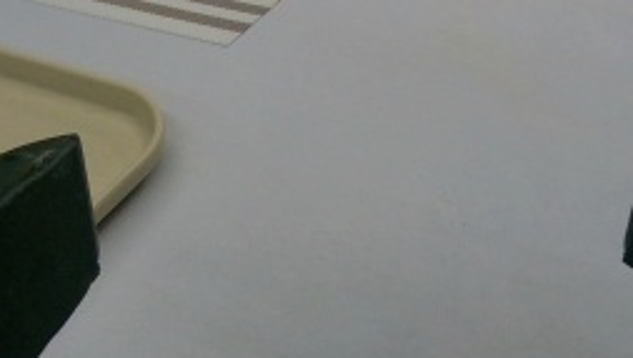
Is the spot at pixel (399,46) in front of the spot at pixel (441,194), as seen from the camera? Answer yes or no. No.
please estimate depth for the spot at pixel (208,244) Roughly 175 millimetres.
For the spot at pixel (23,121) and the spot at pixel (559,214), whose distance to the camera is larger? The spot at pixel (23,121).
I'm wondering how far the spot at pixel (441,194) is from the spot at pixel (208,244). Roughly 82 millimetres.
